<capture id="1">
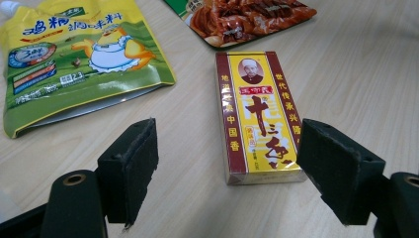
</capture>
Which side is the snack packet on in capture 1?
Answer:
left
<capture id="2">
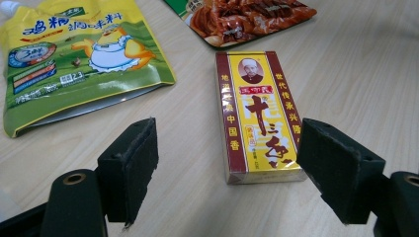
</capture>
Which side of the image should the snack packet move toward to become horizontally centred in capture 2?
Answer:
right
